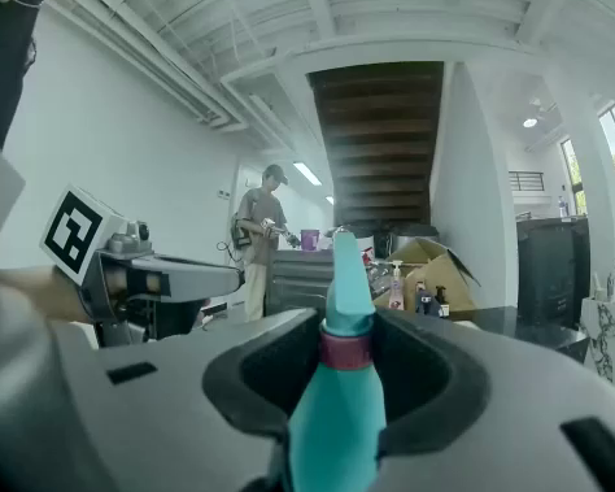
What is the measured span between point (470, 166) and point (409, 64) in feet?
3.620

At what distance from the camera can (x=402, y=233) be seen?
69.53 inches

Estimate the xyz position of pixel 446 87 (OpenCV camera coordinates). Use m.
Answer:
(1.295, -1.515, 1.200)

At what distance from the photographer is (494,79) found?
1073 mm

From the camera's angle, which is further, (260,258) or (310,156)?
(310,156)

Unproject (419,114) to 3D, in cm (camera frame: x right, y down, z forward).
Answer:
(110.3, -132.3, 149.3)

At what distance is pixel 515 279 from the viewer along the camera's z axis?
774 millimetres

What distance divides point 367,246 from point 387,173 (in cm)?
98.4

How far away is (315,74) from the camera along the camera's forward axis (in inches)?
56.57

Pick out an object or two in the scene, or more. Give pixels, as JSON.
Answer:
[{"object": "bottle", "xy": [336, 404]}]

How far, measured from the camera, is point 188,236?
2.046m

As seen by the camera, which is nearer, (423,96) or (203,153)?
(423,96)

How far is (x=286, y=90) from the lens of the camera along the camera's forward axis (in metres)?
1.552

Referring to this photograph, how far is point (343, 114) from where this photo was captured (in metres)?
1.694

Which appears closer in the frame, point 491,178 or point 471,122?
point 491,178

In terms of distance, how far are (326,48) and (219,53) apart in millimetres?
1019

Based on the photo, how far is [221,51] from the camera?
1.237 m

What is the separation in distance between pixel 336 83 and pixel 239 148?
1.671m
